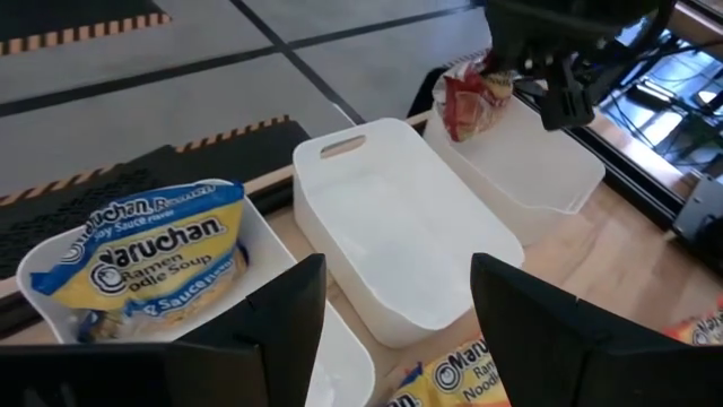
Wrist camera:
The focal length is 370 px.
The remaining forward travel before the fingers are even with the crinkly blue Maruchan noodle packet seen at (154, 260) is eleven centimetres.
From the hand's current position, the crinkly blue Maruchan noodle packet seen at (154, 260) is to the left.
